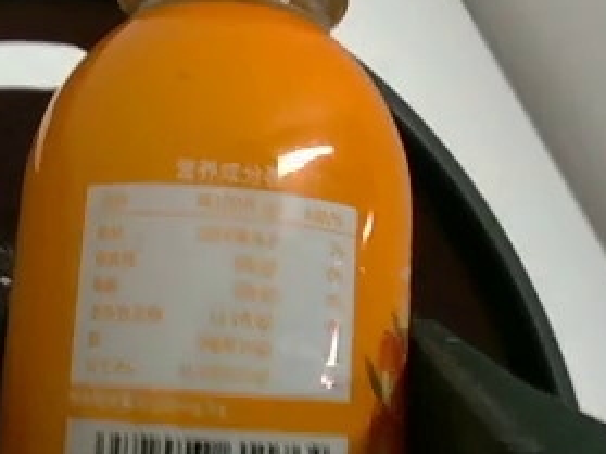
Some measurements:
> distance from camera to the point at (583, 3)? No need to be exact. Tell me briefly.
Looking through the camera, the point at (583, 3) is about 72 centimetres away.
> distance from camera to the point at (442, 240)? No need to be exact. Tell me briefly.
Looking through the camera, the point at (442, 240) is about 22 centimetres away.
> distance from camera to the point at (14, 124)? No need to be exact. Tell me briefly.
Looking through the camera, the point at (14, 124) is about 20 centimetres away.
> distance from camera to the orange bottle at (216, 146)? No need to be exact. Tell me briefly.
Looking through the camera, the orange bottle at (216, 146) is about 11 centimetres away.
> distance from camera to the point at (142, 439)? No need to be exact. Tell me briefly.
Looking through the camera, the point at (142, 439) is about 10 centimetres away.
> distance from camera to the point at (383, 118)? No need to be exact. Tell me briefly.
Looking through the camera, the point at (383, 118) is about 14 centimetres away.
